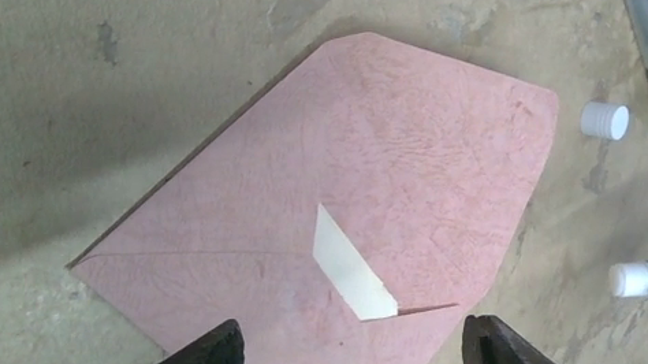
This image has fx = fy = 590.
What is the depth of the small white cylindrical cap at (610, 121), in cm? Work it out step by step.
Physical span ≈ 2.7 cm
Opposite edges: (581, 118), (628, 123)
Span in pixels = sqrt((628 - 581)^2 + (123 - 118)^2) = 47 px
Depth = focal length * physical span / span in pixels = 590 * 2.7 / 47 = 33.9 cm
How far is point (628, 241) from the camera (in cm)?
43.9
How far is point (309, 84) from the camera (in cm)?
20.8
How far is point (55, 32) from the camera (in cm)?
15.1
